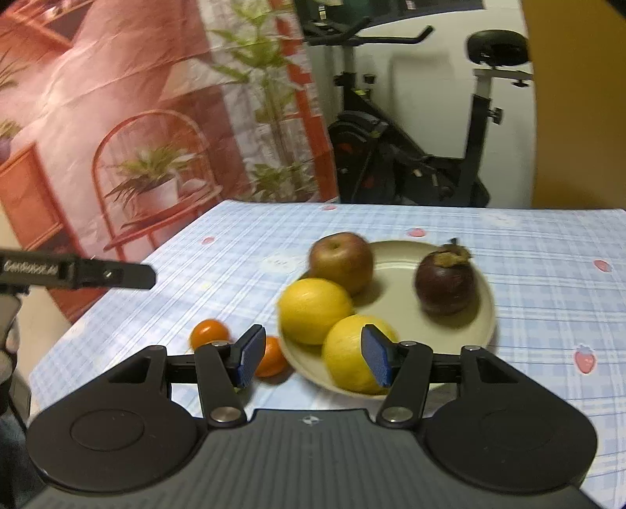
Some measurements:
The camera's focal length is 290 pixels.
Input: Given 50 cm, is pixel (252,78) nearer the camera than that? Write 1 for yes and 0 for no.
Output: 0
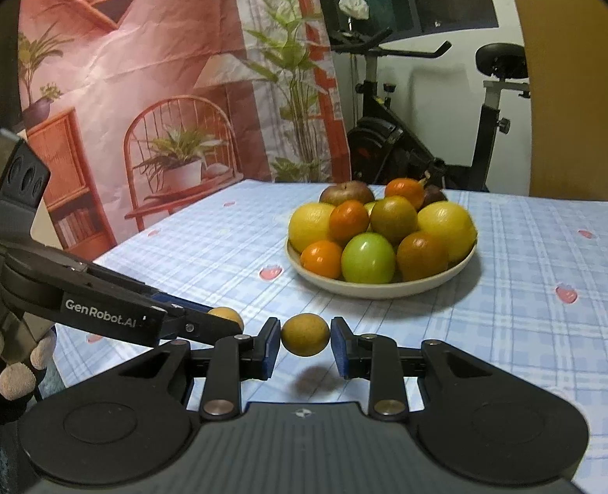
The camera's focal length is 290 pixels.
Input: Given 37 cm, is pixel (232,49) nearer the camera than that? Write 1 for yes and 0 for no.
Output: 0
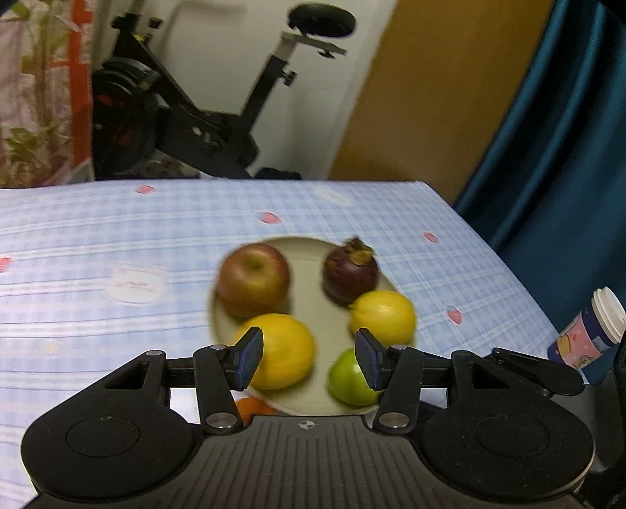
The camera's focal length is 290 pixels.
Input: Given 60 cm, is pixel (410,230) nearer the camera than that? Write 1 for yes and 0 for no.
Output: 1
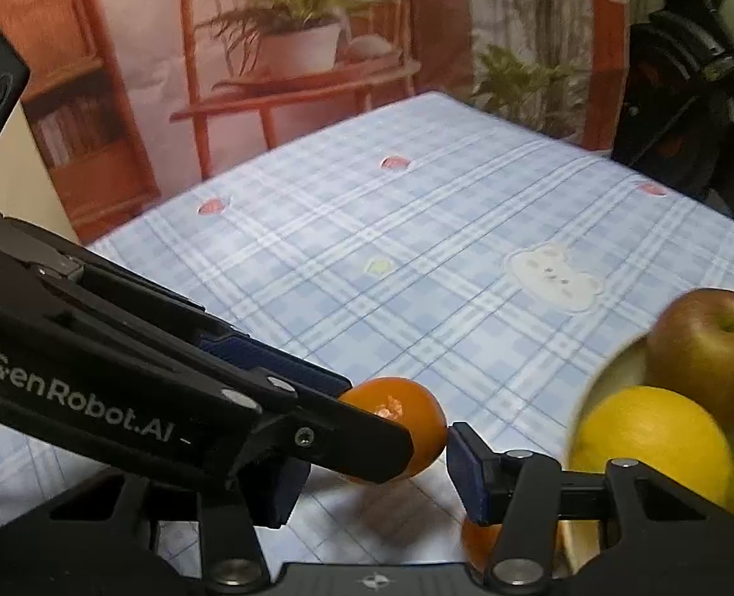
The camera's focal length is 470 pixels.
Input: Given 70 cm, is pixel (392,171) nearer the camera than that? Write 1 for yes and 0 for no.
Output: 1
